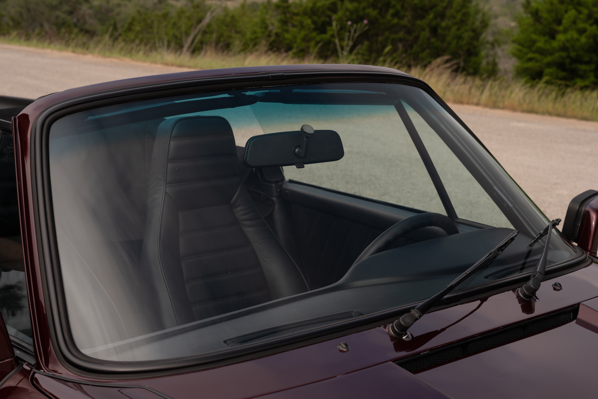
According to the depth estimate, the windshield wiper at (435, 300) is 5.1 feet from the camera.
